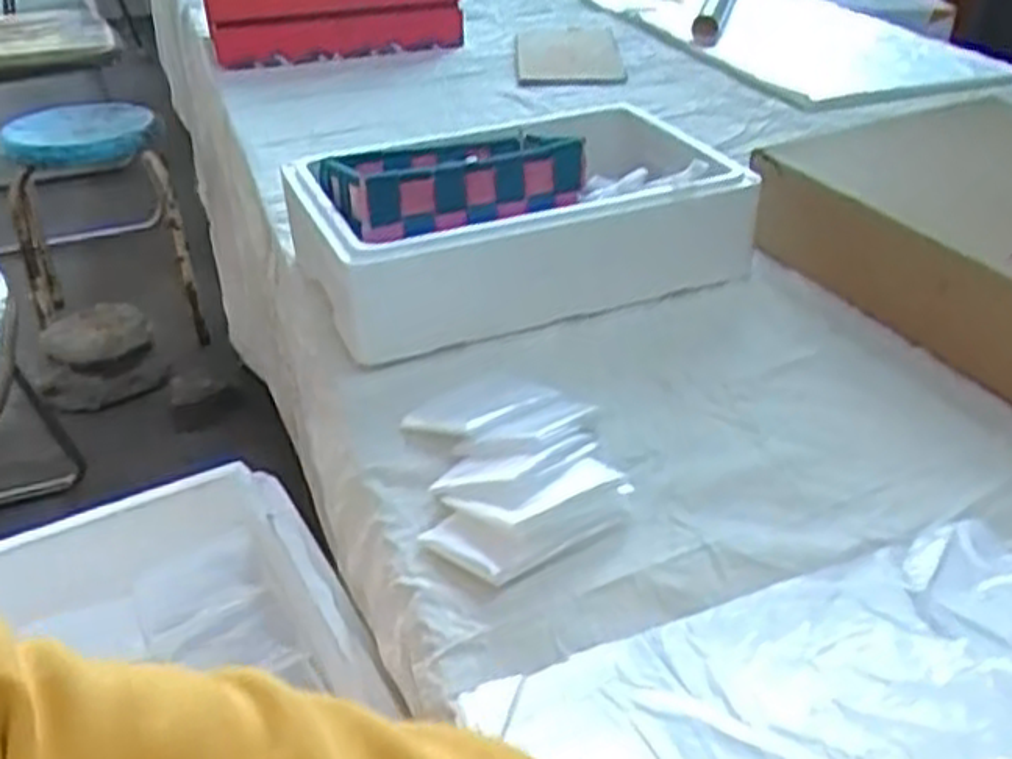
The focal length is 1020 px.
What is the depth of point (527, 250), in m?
0.75
